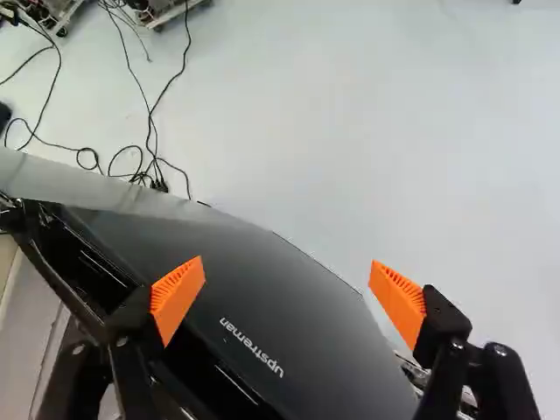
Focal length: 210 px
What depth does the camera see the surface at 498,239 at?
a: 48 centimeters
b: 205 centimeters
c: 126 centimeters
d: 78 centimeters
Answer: d: 78 centimeters
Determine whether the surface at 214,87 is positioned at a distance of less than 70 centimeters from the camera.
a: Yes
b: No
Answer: b: No
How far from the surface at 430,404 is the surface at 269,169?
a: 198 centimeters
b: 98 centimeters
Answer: b: 98 centimeters
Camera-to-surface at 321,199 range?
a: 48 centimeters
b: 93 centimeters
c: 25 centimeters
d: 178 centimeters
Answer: b: 93 centimeters
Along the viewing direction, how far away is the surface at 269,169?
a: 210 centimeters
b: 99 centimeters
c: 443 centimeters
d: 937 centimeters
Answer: b: 99 centimeters
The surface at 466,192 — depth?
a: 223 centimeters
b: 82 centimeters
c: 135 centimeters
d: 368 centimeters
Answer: b: 82 centimeters
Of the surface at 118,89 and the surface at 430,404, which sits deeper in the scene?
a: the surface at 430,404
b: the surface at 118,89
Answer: b: the surface at 118,89
